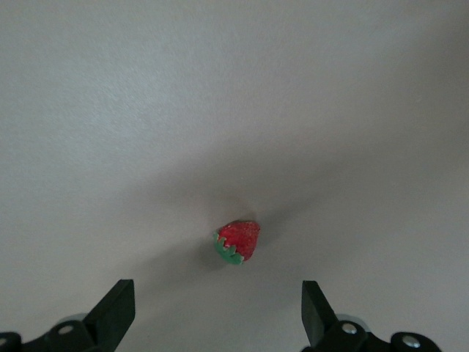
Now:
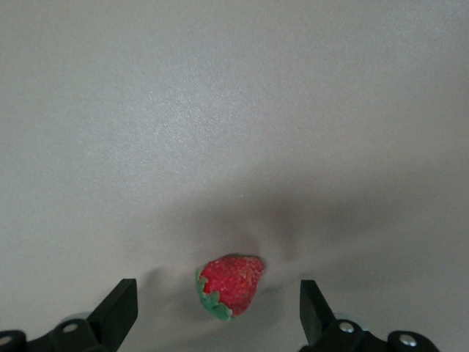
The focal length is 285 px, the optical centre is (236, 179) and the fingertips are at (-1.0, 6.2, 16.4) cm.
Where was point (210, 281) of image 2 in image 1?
[228, 239]
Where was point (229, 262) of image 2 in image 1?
[238, 225]
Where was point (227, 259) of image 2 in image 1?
[236, 224]
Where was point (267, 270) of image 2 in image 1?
[262, 230]
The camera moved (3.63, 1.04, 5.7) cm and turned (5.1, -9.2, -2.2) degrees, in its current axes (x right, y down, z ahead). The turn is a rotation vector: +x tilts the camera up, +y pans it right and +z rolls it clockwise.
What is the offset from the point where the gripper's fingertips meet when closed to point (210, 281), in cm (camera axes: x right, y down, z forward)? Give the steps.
Match in image 1: (228, 239)
Lens distortion: small
Corrected for the turn = (228, 239) rotated by (-5.1, 9.2, 2.2) degrees = (271, 267)
Shift in x = 271 - 210 = 61 px
Pixels from centre = 271 - 236 = 35 px
Depth = (focal length · move right - pixels from centre · move ahead) / shift = (285 · 3.63 - 35 · 5.7) / 61 = (1034.55 - 199.5) / 61 = 835.05 / 61 = 13.7 cm
Right of the camera = (x - centre x) · depth / focal length = (210 - 236) · 13.7 / 285 = -1.2 cm
Down from the camera = (y - centre y) · depth / focal length = (281 - 179) · 13.7 / 285 = 4.9 cm
From the fingertips = (right, down, depth) - fingertips = (-1.2, 4.9, 13.7) - (-1.0, 6.2, 16.4) = (-0.2, -1.3, -2.7) cm
If I closed now, would that point be between the fingertips? maybe
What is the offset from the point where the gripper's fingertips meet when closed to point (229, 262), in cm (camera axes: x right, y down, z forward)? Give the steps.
Match in image 1: (238, 225)
Lens distortion: small
Corrected for the turn = (238, 225) rotated by (-5.1, 9.2, 2.2) degrees = (282, 253)
Shift in x = 282 - 229 = 53 px
Pixels from centre = 282 - 236 = 46 px
Depth = (focal length · move right - pixels from centre · move ahead) / shift = (285 · 3.63 - 46 · 5.7) / 53 = (1034.55 - 262.2) / 53 = 772.35 / 53 = 14.6 cm
Right of the camera = (x - centre x) · depth / focal length = (229 - 236) · 14.6 / 285 = -0.4 cm
Down from the camera = (y - centre y) · depth / focal length = (262 - 179) · 14.6 / 285 = 4.3 cm
From the fingertips = (right, down, depth) - fingertips = (-0.4, 4.3, 14.6) - (-1.0, 6.2, 16.4) = (0.6, -1.9, -1.8) cm
If I closed now, would that point be between the fingertips? no
